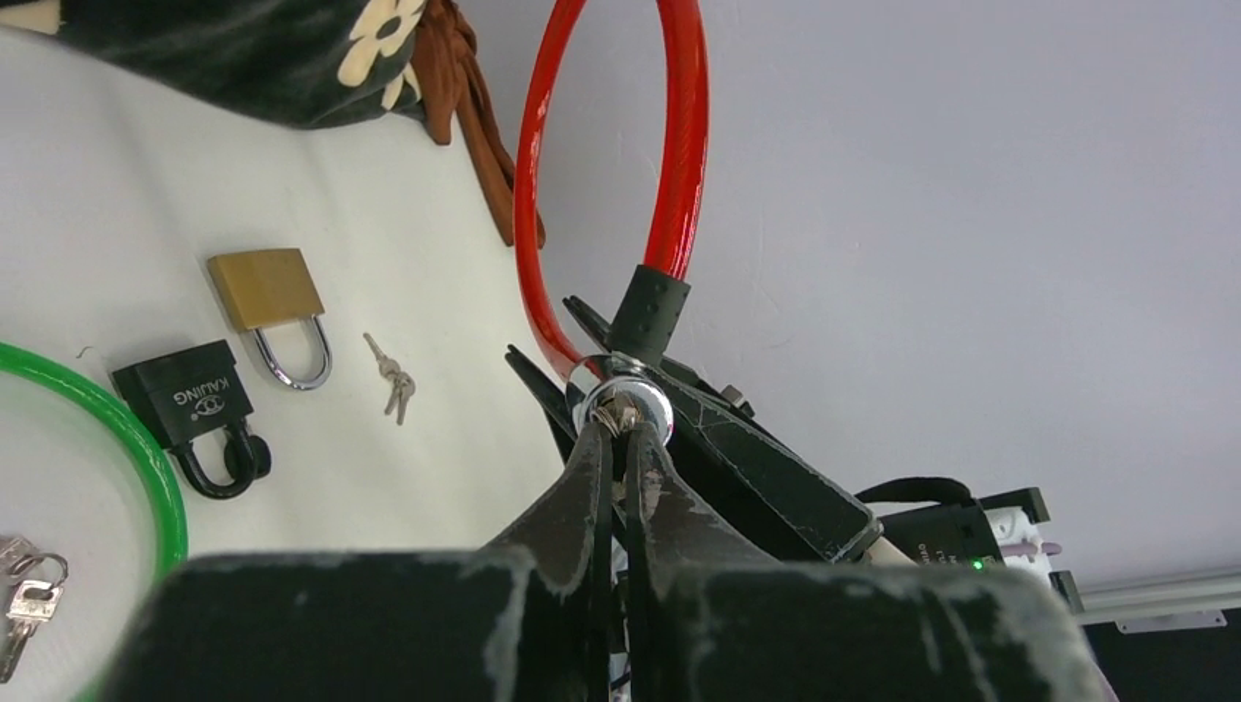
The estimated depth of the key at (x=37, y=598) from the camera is 281 mm.
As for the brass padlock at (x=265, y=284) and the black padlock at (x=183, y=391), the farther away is the brass padlock.
